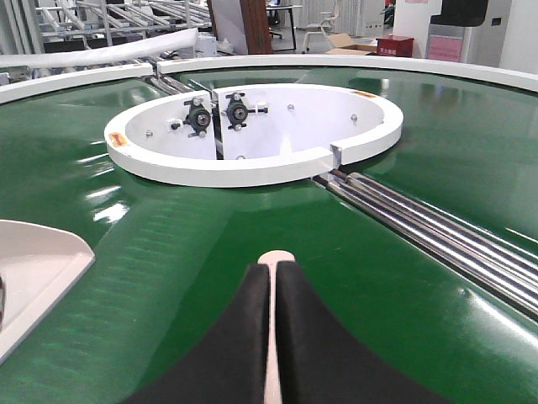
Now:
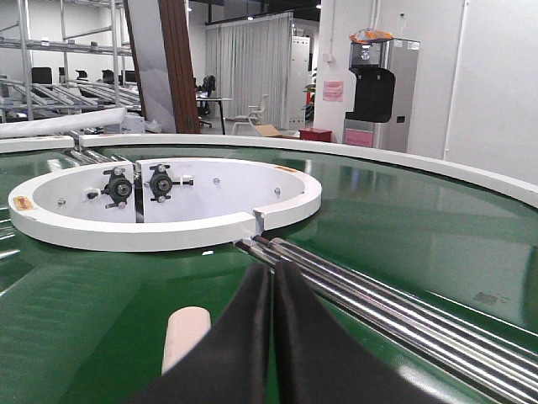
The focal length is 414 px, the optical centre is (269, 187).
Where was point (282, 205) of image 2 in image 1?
[361, 138]
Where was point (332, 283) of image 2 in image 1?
[410, 222]
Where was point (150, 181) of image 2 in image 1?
[227, 110]
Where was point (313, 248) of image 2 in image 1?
[391, 183]
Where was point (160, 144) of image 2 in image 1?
[233, 67]
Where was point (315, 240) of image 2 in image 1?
[394, 174]
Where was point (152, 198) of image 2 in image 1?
[229, 126]
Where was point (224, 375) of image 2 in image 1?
on the gripper
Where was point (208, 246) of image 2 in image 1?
[287, 182]
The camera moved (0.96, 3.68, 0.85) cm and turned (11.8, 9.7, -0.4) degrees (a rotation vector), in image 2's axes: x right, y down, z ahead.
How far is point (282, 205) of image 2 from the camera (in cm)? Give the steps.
In image 1: (361, 138)
Lens distortion: small
Corrected for the turn = (361, 138) rotated by (-11.8, -9.7, 0.4) degrees = (289, 224)
Shift in y = 224 - 205 = 19 px
Pixels from centre = 224 - 187 = 37 px
Depth = (focal length * move down - pixels from centre * move ahead) / shift = (414 * 3.68 - 37 * 0.85) / 19 = (1523.52 - 31.45) / 19 = 1492.07 / 19 = 78.5 cm
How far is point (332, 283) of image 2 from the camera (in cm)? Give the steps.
In image 1: (410, 222)
Lens distortion: small
Corrected for the turn = (410, 222) rotated by (-11.8, -9.7, 0.4) degrees = (339, 308)
Shift in y = 308 - 283 = 25 px
Pixels from centre = 308 - 187 = 121 px
Depth = (focal length * move down - pixels from centre * move ahead) / shift = (414 * 3.68 - 121 * 0.85) / 25 = (1523.52 - 102.85) / 25 = 1420.67 / 25 = 56.8 cm
